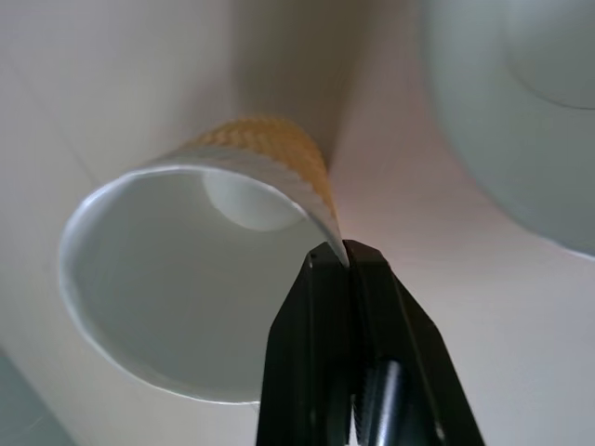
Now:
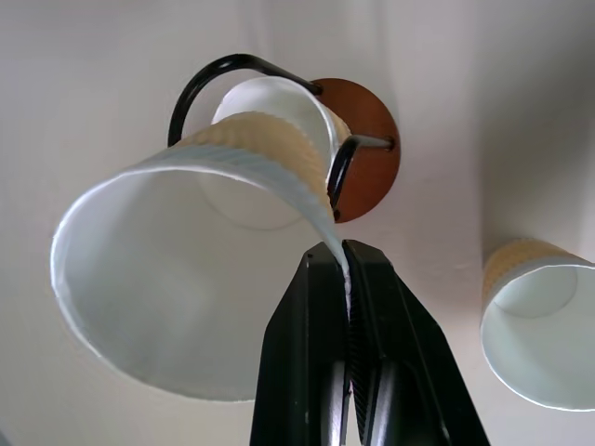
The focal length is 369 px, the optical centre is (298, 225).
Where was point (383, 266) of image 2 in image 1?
on the gripper
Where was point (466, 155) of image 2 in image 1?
out of view
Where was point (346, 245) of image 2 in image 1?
on the gripper
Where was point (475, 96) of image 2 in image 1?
out of view
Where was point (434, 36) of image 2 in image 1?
out of view
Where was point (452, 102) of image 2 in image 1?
out of view
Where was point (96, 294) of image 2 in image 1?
moved
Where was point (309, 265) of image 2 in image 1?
on the gripper
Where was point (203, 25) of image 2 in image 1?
out of view
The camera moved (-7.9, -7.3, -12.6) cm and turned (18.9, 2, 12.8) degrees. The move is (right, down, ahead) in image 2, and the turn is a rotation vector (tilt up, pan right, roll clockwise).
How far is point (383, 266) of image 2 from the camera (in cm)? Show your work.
Same point in image 1: it moves with the camera, so can't triangulate
Estimated depth: about 7.6 cm
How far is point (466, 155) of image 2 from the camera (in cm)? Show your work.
Same point in image 1: out of view, so can't triangulate
Estimated depth: about 24.7 cm
